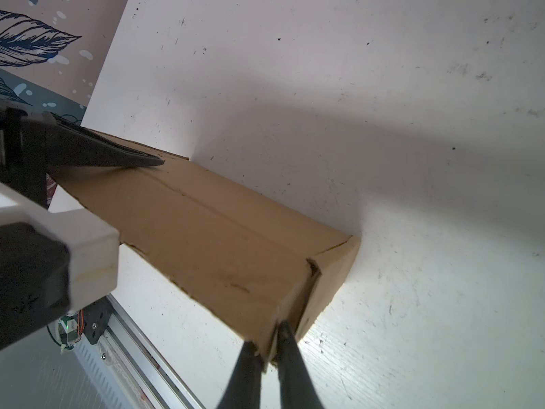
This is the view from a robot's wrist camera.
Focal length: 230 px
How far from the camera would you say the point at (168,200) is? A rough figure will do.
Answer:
Around 6 inches
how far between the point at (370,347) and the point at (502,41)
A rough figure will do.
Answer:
Around 12 inches
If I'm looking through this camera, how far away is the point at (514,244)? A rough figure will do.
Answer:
Around 8 inches
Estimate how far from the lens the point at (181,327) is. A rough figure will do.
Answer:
Around 13 inches
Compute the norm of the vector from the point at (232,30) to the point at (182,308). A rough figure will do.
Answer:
Around 17 inches
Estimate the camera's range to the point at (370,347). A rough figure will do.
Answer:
Around 9 inches
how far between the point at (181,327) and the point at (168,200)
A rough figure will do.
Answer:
Around 11 inches
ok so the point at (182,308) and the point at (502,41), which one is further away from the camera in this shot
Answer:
The point at (182,308)
